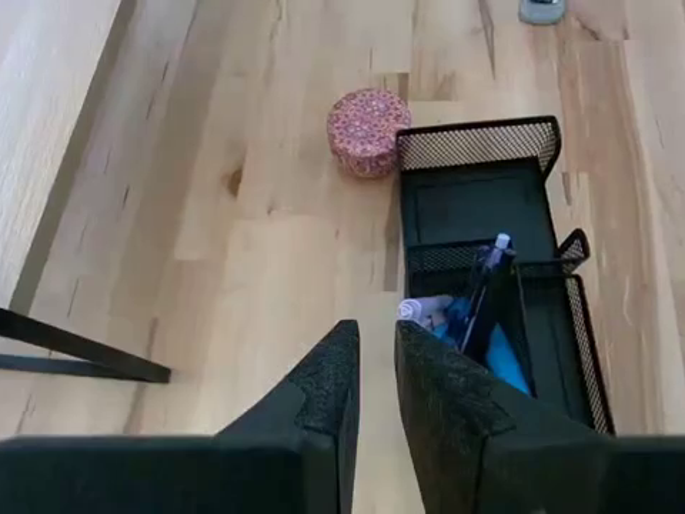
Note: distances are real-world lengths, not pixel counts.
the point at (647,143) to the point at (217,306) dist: 34.0 centimetres.
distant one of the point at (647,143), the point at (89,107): The point at (647,143).
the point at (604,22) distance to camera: 38.9 centimetres.
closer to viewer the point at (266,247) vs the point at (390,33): The point at (266,247).
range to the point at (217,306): 33.9 centimetres.
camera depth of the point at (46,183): 21.8 centimetres.
